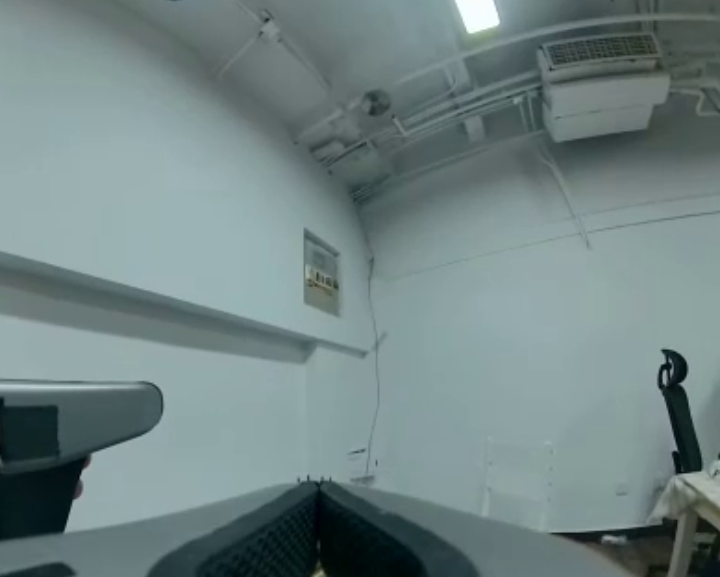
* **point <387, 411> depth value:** 2.0 meters.
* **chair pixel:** <522, 481>
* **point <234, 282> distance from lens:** 1.2 meters.
